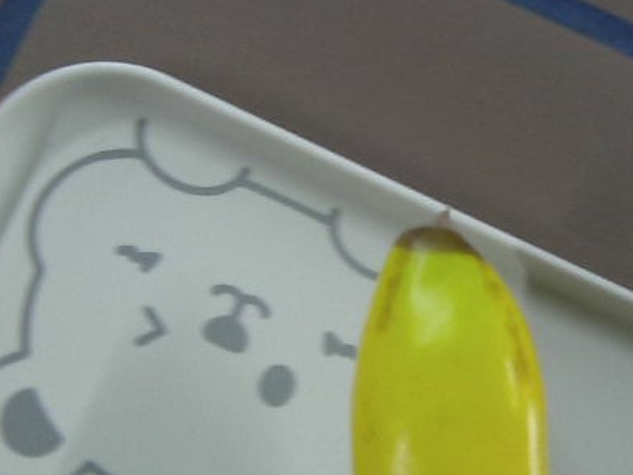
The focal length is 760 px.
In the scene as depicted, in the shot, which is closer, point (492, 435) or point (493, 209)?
point (492, 435)

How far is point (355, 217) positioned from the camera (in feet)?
0.639

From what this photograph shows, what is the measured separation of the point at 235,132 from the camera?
0.639 ft

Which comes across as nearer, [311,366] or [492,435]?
[492,435]

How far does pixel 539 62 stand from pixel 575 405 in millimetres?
92

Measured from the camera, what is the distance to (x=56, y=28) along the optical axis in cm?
20.3

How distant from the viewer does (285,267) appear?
19.4 cm

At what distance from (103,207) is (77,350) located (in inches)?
1.40

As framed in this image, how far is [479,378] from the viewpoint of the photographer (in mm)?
135

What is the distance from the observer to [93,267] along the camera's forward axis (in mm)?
195

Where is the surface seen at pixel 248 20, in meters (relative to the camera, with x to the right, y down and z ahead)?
(-0.018, -0.058, 0.202)

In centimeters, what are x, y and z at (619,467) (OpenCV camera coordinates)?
(7.7, 5.9, 18.9)

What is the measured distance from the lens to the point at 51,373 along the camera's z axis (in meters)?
0.193

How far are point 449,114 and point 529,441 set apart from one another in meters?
0.096

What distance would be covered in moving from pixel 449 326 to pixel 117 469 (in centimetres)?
9.8

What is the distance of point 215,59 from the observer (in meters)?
0.202

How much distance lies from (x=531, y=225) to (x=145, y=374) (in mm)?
105

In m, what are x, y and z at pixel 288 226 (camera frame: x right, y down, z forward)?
(-0.007, -0.003, 0.195)

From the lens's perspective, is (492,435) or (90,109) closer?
(492,435)

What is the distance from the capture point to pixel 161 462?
0.628 feet

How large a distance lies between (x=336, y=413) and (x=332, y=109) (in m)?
0.078
